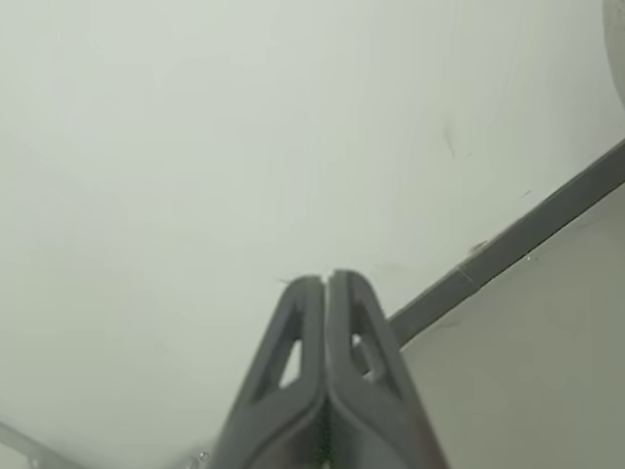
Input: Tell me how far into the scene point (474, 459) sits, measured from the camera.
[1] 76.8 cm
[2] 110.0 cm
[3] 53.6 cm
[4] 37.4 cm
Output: 1
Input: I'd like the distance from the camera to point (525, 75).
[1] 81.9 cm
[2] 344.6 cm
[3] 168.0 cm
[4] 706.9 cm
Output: 1
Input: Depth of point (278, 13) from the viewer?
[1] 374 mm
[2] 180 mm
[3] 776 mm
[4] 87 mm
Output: 3
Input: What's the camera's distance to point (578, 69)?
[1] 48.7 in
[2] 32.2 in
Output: 2
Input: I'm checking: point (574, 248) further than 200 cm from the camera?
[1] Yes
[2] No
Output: 2
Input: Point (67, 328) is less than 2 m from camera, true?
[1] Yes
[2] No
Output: 1
